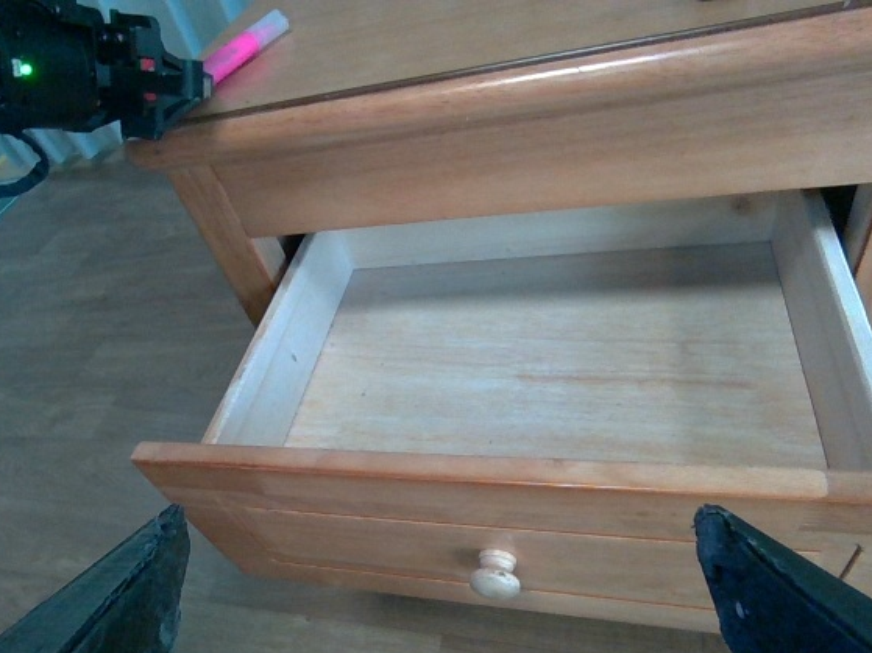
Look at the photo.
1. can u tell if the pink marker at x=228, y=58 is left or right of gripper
left
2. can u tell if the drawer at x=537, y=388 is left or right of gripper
right
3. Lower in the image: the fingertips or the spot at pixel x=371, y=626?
the spot at pixel x=371, y=626
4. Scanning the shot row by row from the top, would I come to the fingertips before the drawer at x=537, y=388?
no
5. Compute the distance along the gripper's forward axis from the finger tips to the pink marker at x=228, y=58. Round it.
~38 cm
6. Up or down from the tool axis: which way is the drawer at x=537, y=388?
down
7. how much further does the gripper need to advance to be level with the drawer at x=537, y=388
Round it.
~29 cm
